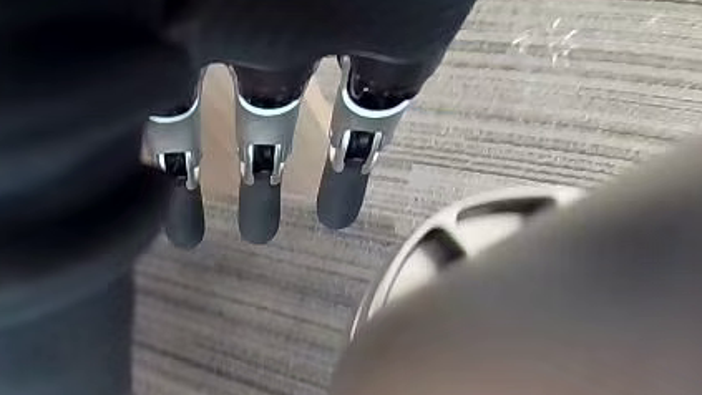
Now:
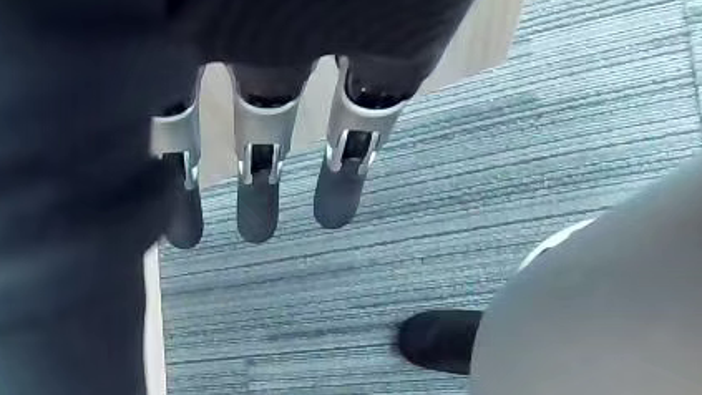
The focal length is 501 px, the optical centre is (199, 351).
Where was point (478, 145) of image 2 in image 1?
[325, 249]
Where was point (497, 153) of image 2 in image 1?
[336, 263]
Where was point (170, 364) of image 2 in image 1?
hidden
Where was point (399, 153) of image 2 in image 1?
hidden
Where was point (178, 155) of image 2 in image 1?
on the gripper
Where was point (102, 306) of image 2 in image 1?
on the gripper
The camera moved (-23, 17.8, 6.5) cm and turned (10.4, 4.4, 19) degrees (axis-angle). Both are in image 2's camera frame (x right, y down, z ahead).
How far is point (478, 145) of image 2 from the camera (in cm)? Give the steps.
Same point in image 1: (325, 249)
Lens distortion: small
Without the rotation = (325, 249) rotated by (-10.4, -4.4, -19) degrees = (259, 313)
Parallax in x = 259 - 478 = -219 px
Pixels from centre = 259 - 199 = 60 px
Depth = (focal length * move right - pixels from centre * move ahead) / parallax = (501 * (-23) - 60 * 6.5) / (-219) = (-11523 - 390) / (-219) = -11913 / (-219) = 54.4 cm
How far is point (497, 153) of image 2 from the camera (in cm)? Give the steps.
Same point in image 1: (336, 263)
Lens distortion: small
Without the rotation = (336, 263) rotated by (-10.4, -4.4, -19) degrees = (274, 322)
Parallax in x = 274 - 497 = -223 px
Pixels from centre = 274 - 199 = 75 px
Depth = (focal length * move right - pixels from centre * move ahead) / parallax = (501 * (-23) - 75 * 6.5) / (-223) = (-11523 - 487.5) / (-223) = -12010.5 / (-223) = 53.9 cm
